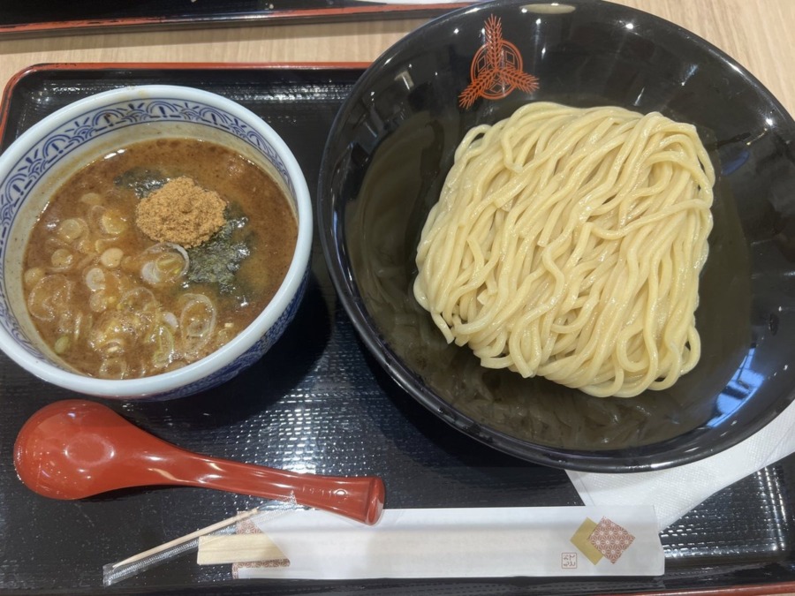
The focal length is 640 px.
### how far away is the nori seaweed piece at pixel (221, 253) from the camera in this shot
Roughly is fine.
In this image, the depth of the nori seaweed piece at pixel (221, 253) is roughly 287 mm.

### Distance of the spoon handle at pixel (288, 485) from the lens? Roughly is fine.
Relative to the camera, the spoon handle at pixel (288, 485) sits at a depth of 286 mm.

### Work out how far the red plastic spoon at pixel (149, 460) is from the camera's viewpoint. Roughly is fine.
The red plastic spoon at pixel (149, 460) lies at roughly 285 mm from the camera.

### Range to the spot at (338, 267)? Roughly is fine.
The camera is separated from the spot at (338, 267) by 262 mm.

### How far back from the lens is the dipping broth at pixel (147, 276)? Roughly is fine.
The distance between the lens and the dipping broth at pixel (147, 276) is 281 mm.

